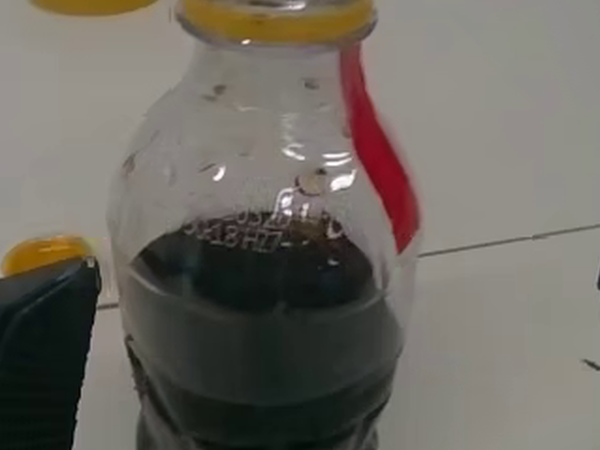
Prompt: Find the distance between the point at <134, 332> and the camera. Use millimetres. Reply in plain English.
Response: Its depth is about 153 mm.

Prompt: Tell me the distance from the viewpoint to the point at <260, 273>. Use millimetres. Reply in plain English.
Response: The camera is 133 mm from the point at <260, 273>.

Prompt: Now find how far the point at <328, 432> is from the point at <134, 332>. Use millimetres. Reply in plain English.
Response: Looks like 46 mm.

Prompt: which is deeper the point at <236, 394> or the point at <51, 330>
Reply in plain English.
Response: The point at <236, 394>, I'd say.

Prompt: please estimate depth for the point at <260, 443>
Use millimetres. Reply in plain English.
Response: Somewhere near 154 mm.

